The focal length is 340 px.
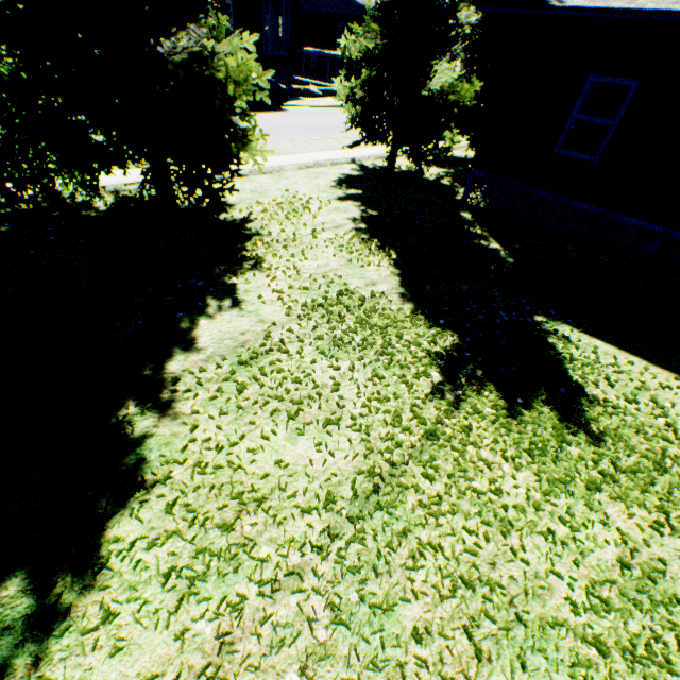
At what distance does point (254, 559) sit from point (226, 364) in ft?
7.76

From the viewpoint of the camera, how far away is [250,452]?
357cm

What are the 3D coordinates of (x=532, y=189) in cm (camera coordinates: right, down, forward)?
(526, -410, 928)

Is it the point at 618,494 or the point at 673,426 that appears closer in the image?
the point at 618,494

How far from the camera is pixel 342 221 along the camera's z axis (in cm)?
874

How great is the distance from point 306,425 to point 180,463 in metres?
1.34

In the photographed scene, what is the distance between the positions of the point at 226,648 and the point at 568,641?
2.62 metres

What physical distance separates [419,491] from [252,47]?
928 centimetres

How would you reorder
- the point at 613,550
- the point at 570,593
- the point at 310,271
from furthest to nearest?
the point at 310,271 > the point at 613,550 > the point at 570,593

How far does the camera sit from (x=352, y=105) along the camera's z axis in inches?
470

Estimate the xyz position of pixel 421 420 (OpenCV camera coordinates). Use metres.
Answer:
(0.97, 0.96, 4.08)

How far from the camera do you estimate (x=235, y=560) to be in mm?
2832

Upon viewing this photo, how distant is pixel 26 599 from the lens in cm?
250

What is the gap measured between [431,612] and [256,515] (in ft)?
5.41

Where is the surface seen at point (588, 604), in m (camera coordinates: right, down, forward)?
(2.10, 2.24, 2.88)

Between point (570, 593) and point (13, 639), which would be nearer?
point (13, 639)

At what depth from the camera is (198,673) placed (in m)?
2.26

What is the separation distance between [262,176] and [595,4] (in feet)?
28.2

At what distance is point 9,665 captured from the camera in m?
2.24

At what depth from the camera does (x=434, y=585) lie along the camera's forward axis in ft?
9.27

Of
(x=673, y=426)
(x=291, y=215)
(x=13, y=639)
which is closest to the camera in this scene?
(x=13, y=639)

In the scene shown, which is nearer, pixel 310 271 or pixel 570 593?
pixel 570 593

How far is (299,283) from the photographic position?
20.5 ft
